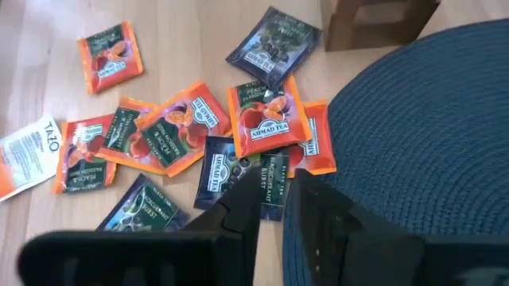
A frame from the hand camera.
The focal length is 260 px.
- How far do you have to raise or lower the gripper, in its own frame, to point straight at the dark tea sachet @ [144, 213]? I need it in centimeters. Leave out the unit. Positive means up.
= -8.1
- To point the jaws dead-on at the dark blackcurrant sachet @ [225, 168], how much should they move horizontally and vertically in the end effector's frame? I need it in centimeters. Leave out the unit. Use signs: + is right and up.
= -3.4, -4.3
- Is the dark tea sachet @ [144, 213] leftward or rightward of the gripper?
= left
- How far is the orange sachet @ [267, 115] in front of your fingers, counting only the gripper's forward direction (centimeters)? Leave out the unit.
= 12.4
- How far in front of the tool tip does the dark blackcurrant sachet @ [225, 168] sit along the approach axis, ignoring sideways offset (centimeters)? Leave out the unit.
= 10.3
